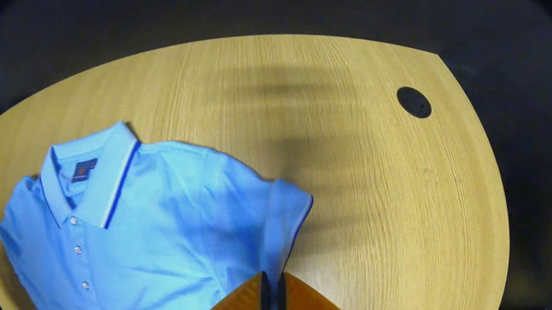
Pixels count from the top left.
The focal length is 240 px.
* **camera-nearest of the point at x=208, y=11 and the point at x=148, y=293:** the point at x=148, y=293
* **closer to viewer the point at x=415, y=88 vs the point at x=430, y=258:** the point at x=430, y=258
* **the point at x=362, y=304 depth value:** 0.163 m
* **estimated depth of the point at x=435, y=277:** 0.173 m
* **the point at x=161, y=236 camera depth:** 0.183 m
